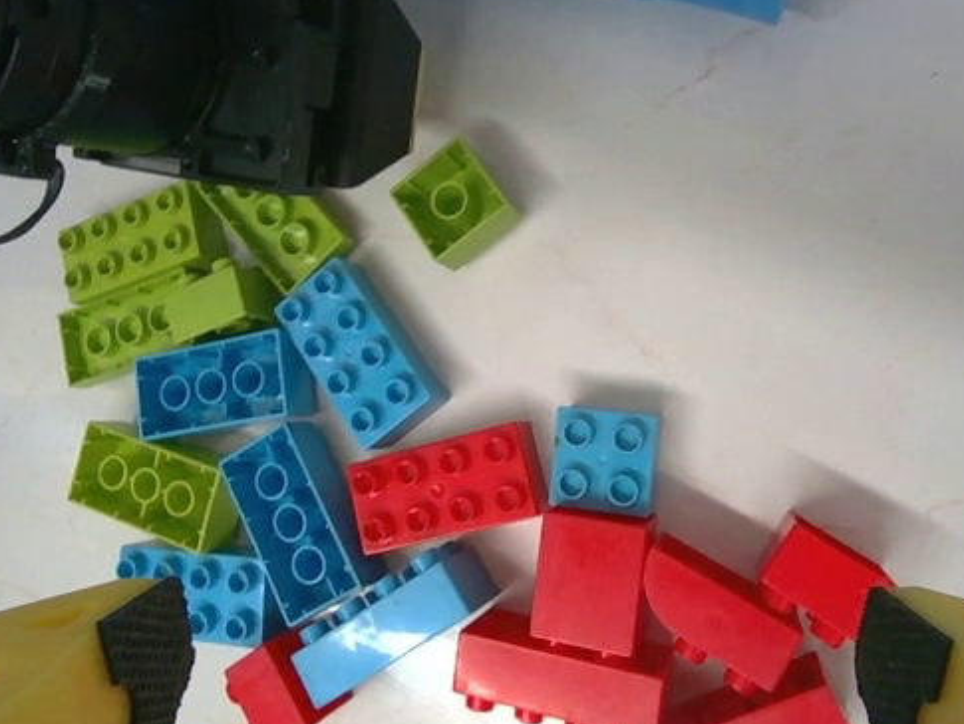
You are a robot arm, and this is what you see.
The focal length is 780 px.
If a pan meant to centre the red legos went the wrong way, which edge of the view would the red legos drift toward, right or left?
right
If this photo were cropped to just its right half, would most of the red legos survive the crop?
yes
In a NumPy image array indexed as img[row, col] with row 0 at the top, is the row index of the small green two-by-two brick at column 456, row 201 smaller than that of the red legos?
yes
